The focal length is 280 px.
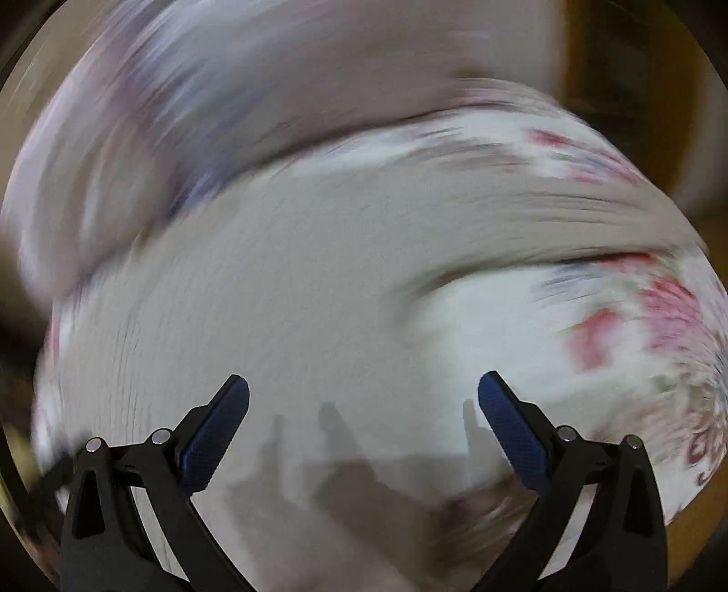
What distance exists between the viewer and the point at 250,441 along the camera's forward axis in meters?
0.177

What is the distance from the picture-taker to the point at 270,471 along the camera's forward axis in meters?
0.161

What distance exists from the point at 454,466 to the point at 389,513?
48 millimetres

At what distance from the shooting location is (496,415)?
3.71 inches

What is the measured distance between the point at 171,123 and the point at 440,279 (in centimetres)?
36.6

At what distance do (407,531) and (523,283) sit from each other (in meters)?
0.182

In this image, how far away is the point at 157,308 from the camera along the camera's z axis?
264 millimetres

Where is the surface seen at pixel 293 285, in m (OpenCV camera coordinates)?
(-0.063, -0.012, 0.242)

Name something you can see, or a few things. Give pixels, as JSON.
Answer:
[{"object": "bedspread", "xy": [637, 328]}]

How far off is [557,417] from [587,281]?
0.105 meters

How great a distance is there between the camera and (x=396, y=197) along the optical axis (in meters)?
0.265

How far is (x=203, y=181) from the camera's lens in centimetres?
30.2

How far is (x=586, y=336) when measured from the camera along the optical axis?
14.4 centimetres

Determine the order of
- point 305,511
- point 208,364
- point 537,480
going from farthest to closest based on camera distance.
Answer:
point 208,364 > point 305,511 > point 537,480

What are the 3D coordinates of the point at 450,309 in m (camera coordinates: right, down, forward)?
(0.060, 0.007, 0.189)

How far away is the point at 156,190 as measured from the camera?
28.1cm

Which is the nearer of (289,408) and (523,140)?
(289,408)
